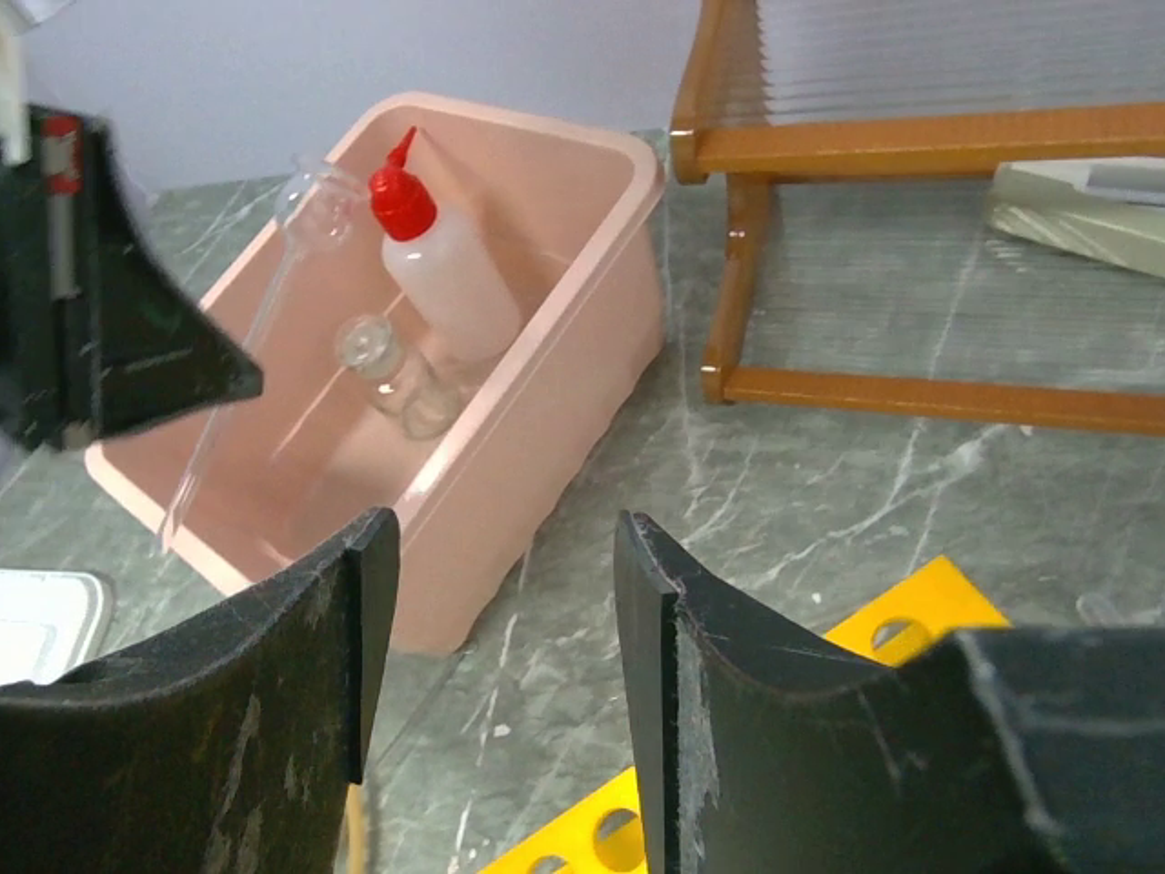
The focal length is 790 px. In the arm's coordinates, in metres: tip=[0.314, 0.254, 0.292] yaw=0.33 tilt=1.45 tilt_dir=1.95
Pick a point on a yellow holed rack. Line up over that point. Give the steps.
Yellow holed rack: at (931, 605)
Spot straight below the gripper: (726, 775)
Error right in the image ≈ 0.094 m
Error up in the image ≈ 0.041 m
Image right, in the arm's axes = (cos(yaw), sin(yaw)) = (cos(0.33), sin(0.33)) = (0.946, 0.324)
Image up, in the arm's axes = (-sin(yaw), cos(yaw)) = (-0.324, 0.946)
Move = error right * image right + error up * image up = 0.094 * (0.946, 0.324) + 0.041 * (-0.324, 0.946) = (0.076, 0.069) m
Goal = tip + move = (0.314, 0.254) + (0.076, 0.069) = (0.390, 0.323) m
Distance to move = sqrt(0.076^2 + 0.069^2) = 0.103 m
Lined up before moving (within 0.02 m)? 0.103 >= 0.02, so no
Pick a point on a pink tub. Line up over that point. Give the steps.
Pink tub: at (561, 182)
Spot straight below the gripper: (726, 775)
Error right in the image ≈ -0.038 m
Error up in the image ≈ 0.293 m
Image right, in the arm's axes = (cos(yaw), sin(yaw)) = (cos(0.33), sin(0.33)) = (0.946, 0.324)
Image up, in the arm's axes = (-sin(yaw), cos(yaw)) = (-0.324, 0.946)
Move = error right * image right + error up * image up = -0.038 * (0.946, 0.324) + 0.293 * (-0.324, 0.946) = (-0.131, 0.265) m
Goal = tip + move = (0.314, 0.254) + (-0.131, 0.265) = (0.183, 0.519) m
Distance to move = sqrt((-0.131)^2 + 0.265^2) = 0.296 m
Lined up before moving (within 0.02 m)? 0.296 >= 0.02, so no
